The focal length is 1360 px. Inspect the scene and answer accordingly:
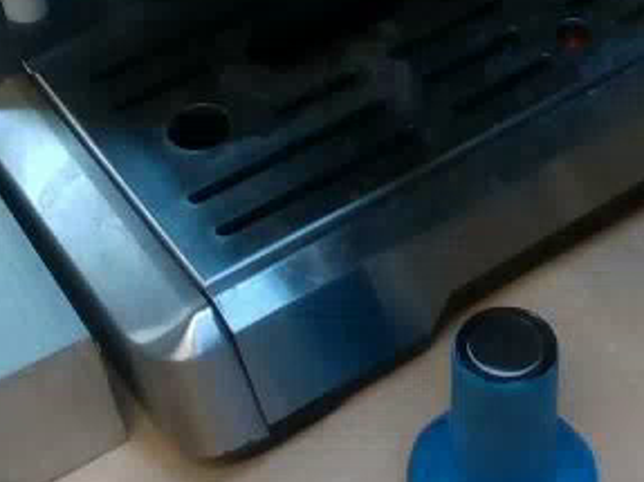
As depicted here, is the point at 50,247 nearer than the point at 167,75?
Yes

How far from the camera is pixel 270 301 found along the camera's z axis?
0.357 meters

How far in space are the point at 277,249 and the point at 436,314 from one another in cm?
5.5

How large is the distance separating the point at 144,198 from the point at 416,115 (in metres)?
0.082

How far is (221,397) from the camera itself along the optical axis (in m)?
0.359

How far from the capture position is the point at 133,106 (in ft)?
1.332

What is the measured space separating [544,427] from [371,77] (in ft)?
0.418

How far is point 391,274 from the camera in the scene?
372mm

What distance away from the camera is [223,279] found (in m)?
0.359

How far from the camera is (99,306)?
0.365 m

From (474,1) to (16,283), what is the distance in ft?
0.544

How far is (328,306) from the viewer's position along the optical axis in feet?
1.198

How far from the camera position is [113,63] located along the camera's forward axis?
419 millimetres

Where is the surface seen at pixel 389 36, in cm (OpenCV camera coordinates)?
(2.1, -6.3, 41.7)

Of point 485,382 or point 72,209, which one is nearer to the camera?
point 485,382

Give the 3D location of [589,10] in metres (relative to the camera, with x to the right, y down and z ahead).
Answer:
(0.081, -0.070, 0.416)

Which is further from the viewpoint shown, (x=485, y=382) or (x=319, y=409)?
(x=319, y=409)
